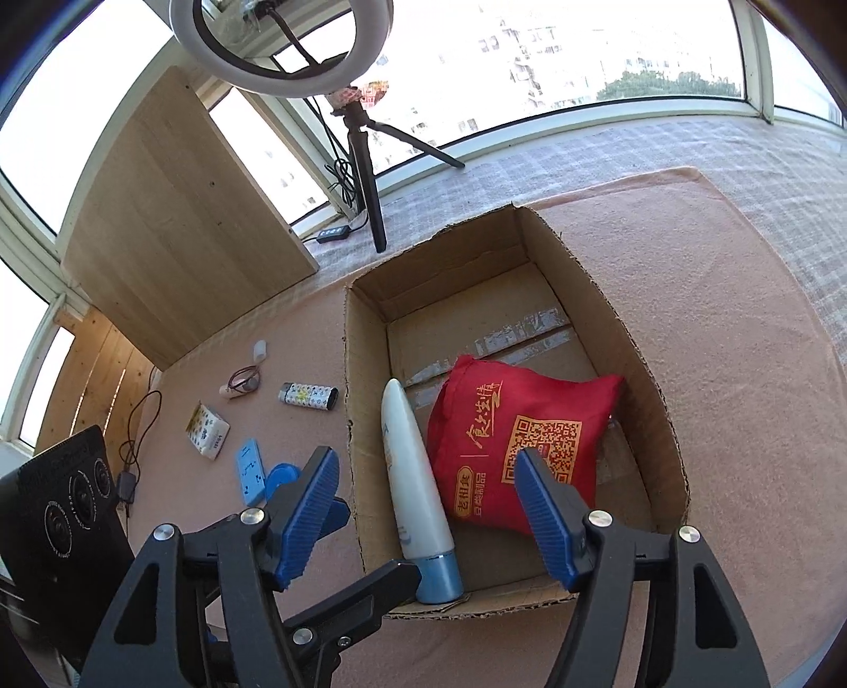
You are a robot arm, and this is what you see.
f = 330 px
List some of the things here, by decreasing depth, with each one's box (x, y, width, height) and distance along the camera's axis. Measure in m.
- small white cap: [253, 340, 14, 24], 0.406 m
- small white box: [186, 402, 44, 58], 0.351 m
- black tripod: [332, 89, 133, 164], 0.307 m
- patterned lighter: [278, 383, 60, 28], 0.304 m
- cardboard box: [346, 206, 342, 412], 0.281 m
- blue round cap: [265, 463, 35, 37], 0.280 m
- red fabric pouch: [427, 356, 196, 178], 0.182 m
- white tube: [382, 379, 81, 225], 0.169 m
- blue round cap: [410, 550, 54, 54], 0.158 m

